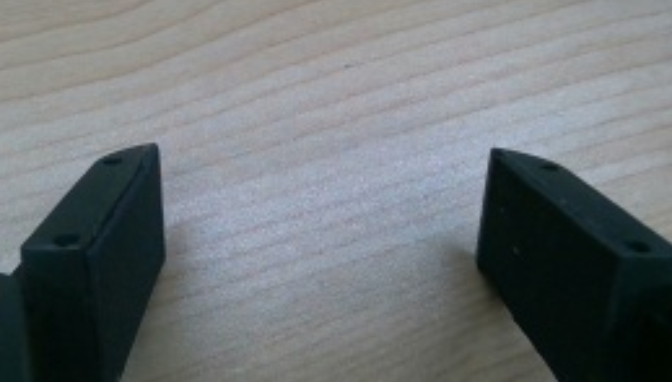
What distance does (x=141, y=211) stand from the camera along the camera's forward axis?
0.080m

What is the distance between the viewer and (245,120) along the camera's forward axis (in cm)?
12.2

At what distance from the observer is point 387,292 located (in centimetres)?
10.9

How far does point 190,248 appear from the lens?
0.108 meters

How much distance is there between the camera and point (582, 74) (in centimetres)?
13.8

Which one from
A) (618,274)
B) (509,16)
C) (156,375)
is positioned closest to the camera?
(618,274)

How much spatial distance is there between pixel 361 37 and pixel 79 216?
0.288 ft

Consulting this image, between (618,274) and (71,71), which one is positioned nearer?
(618,274)

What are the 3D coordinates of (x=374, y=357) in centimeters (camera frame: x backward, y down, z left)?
(-10.3, 2.9, -0.7)

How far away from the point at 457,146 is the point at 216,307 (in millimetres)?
61

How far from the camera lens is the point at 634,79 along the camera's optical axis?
0.139m

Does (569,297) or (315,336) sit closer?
(569,297)

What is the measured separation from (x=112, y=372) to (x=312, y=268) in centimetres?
4.7

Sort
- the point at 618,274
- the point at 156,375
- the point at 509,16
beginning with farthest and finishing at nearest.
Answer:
the point at 509,16, the point at 156,375, the point at 618,274

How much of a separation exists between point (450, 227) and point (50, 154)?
0.084 meters

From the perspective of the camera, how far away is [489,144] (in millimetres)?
127

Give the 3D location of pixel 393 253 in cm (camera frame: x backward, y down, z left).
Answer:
(-11.3, 1.2, -1.1)

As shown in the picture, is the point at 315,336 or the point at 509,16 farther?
the point at 509,16

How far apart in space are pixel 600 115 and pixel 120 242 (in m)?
0.109

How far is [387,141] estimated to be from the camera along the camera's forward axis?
12.4cm

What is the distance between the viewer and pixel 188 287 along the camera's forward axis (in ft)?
0.343

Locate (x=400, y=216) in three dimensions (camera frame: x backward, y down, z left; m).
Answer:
(-0.116, 0.005, -0.013)
